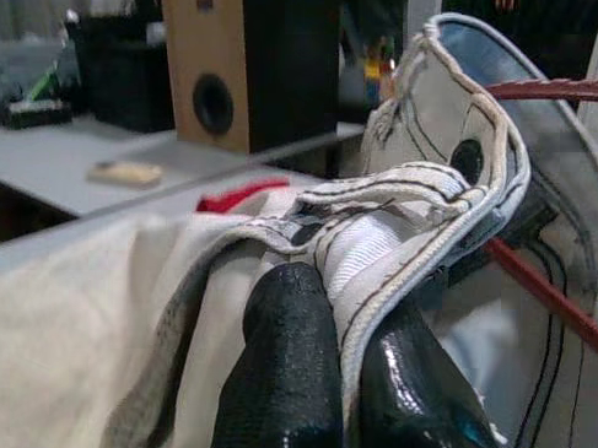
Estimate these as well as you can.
Need depth of the surface at 85,80 from the camera. Reply in plain English.
Answer: It's 1.069 metres away.
How big is the depth gap between the surface at 210,166 and the surface at 348,443? Reply in plain English.
Answer: I'd say 0.765 metres.
how much further back is the surface at 232,36 compared to the surface at 230,271
Reply in plain English.
Answer: 0.715 metres, approximately.
what depth is the surface at 227,142 at
Reply in plain English.
Answer: Roughly 0.891 metres from the viewpoint.
Give the depth of the surface at 197,76 relative to the camera. Reply in plain English.
Answer: 0.891 metres or so.
